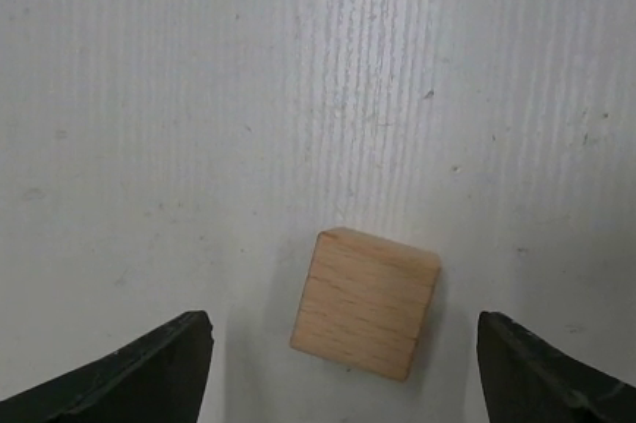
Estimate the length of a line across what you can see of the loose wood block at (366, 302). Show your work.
Real span ≈ 3.0 cm
Edges: (304, 284), (425, 320)
Span in pixels = √((425 − 304)² + (320 − 284)²) = 126 px
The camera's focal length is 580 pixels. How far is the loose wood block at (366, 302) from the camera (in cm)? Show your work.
Distance from the camera = focal length × real span / span in pixels = 580 × 3.0 / 126 = 13.8 cm
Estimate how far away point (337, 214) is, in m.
0.16
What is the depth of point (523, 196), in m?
0.16
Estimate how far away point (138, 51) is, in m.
0.17
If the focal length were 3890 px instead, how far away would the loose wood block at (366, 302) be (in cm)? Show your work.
Distance from the camera = focal length × real span / span in pixels = 3890 × 3.0 / 126 = 92.6 cm
